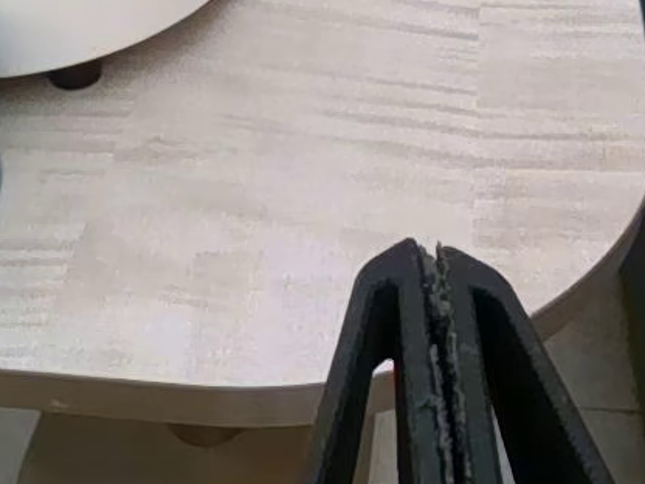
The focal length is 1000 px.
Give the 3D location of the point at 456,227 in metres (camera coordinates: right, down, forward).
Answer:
(0.044, -0.004, 0.328)

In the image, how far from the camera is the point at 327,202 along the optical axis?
34.0cm

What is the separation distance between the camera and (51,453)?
3.538ft

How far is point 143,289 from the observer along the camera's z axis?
315mm

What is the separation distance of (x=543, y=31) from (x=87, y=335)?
220mm

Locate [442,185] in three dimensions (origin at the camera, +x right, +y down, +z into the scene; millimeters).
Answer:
(41, -19, 343)

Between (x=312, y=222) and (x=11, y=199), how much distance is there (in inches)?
4.13

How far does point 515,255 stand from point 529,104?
0.253 ft

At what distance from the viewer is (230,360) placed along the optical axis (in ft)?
0.96

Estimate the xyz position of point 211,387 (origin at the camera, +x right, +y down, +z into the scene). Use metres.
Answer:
(-0.032, 0.042, 0.288)

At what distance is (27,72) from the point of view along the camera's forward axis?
0.38 m

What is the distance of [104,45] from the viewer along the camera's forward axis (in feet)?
1.25

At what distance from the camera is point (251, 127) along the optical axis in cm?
37.1

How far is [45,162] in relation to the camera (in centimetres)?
36.0

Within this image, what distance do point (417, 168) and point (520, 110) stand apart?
0.161 feet

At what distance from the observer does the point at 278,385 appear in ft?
0.94
